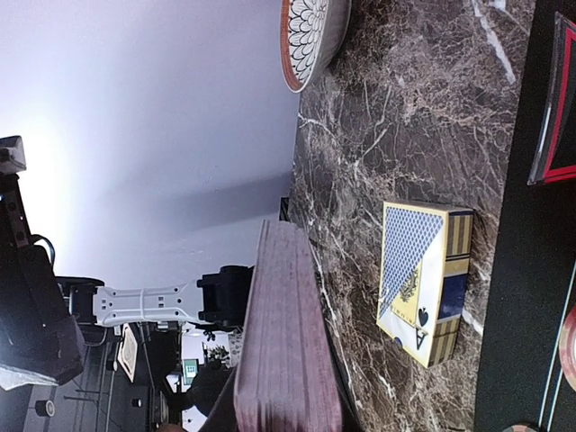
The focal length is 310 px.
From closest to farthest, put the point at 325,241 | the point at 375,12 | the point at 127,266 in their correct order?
the point at 375,12 < the point at 325,241 < the point at 127,266

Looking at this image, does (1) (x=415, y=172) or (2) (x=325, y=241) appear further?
(2) (x=325, y=241)

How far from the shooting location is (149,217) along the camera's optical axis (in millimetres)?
576

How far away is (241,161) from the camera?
548mm

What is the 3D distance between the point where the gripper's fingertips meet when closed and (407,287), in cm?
10.8

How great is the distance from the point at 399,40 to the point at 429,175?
10.4 cm

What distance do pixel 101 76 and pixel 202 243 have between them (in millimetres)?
385

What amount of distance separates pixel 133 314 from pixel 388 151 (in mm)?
404

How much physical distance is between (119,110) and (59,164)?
16.6cm

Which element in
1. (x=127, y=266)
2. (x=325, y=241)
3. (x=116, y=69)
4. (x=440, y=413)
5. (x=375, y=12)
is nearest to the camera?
(x=440, y=413)

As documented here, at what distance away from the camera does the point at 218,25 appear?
0.41 metres

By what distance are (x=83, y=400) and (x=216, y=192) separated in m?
4.58

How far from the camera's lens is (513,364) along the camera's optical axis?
104mm

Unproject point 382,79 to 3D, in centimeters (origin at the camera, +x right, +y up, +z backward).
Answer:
(8.1, 10.9, -21.9)

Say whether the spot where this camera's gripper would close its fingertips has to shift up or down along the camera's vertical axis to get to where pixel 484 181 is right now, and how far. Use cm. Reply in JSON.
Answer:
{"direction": "up", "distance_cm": 7.0}

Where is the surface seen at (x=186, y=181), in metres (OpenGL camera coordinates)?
(-0.171, 0.065, -0.549)

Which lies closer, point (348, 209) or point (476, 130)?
point (476, 130)

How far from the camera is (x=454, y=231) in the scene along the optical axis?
138 mm

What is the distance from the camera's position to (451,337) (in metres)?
0.15

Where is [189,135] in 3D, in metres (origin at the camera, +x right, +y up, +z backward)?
(-0.154, 0.139, -0.500)

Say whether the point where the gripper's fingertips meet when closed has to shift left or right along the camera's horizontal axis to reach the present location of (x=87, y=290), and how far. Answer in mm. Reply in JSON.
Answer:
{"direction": "left", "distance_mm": 309}

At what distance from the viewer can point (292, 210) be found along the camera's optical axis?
0.53 m

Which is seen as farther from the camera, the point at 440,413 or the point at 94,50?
the point at 94,50

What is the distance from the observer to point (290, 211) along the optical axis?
549 mm

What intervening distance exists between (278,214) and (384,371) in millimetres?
431

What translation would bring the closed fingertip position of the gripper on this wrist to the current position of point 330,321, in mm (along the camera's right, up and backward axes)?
(63, -78, -269)

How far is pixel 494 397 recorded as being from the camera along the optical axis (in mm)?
111
